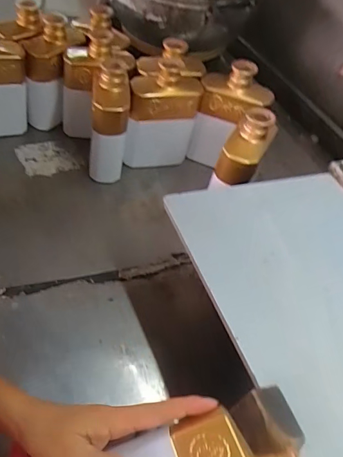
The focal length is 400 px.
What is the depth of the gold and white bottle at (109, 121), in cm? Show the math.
Edges: (112, 58), (108, 183)
Actual span ≈ 20.0 cm
Span in pixels = sqrt((112 - 108)^2 + (183 - 58)^2) = 125 px
Distance = focal length * actual span / span in pixels = 400 * 20.0 / 125 = 64.0 cm
